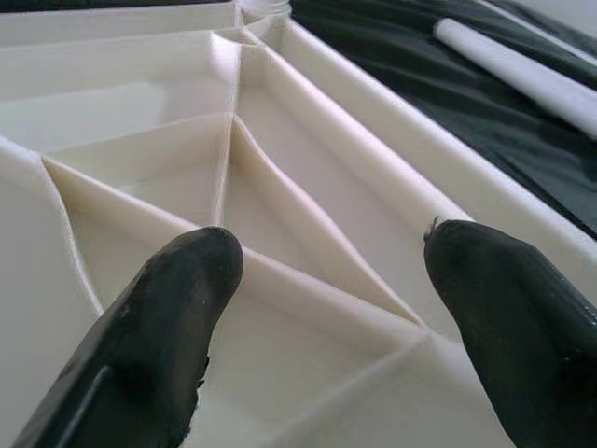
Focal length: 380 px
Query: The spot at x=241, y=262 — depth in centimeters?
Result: 10.1 cm
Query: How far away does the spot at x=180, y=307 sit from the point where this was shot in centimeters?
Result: 6.6 cm
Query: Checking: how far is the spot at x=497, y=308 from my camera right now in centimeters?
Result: 7.1 cm
